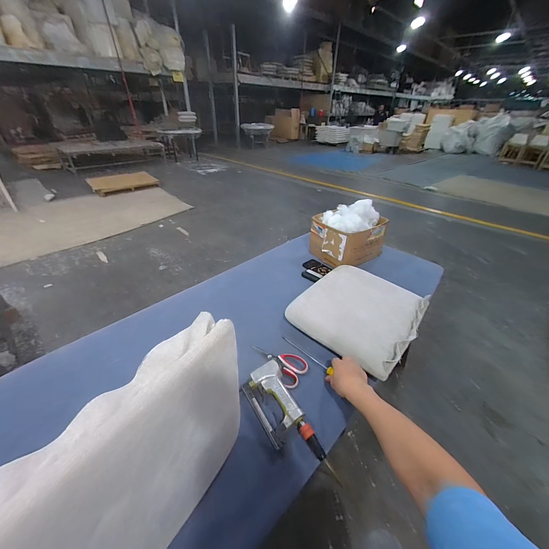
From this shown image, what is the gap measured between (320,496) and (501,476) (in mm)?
765

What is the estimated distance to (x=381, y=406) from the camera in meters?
0.52

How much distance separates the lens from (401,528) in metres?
0.99

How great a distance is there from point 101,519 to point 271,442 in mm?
375

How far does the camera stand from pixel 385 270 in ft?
3.68

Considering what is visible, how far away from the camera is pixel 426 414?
1.31 meters

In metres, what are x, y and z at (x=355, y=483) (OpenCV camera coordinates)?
(0.370, 0.955, 1.120)

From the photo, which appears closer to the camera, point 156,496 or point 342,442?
point 156,496

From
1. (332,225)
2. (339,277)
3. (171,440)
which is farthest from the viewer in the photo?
(332,225)

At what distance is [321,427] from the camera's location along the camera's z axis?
0.60 m

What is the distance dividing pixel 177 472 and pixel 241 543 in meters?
0.25

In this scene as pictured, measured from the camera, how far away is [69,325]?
1866mm

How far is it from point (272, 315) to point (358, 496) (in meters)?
0.94

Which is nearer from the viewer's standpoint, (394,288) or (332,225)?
(394,288)

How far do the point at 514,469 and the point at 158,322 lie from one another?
1.63 m

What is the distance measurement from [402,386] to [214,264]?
191.0 centimetres

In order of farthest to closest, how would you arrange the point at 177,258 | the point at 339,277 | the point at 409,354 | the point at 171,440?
the point at 177,258 → the point at 409,354 → the point at 339,277 → the point at 171,440

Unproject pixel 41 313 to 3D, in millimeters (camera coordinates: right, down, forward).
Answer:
(-1819, 303, 1915)

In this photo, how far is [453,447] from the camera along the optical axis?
1212mm

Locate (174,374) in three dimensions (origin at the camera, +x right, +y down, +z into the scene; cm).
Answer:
(-11.6, 11.6, 28.7)

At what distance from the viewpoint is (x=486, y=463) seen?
3.572 feet

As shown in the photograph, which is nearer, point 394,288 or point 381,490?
point 394,288

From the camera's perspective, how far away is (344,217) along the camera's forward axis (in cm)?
111.2
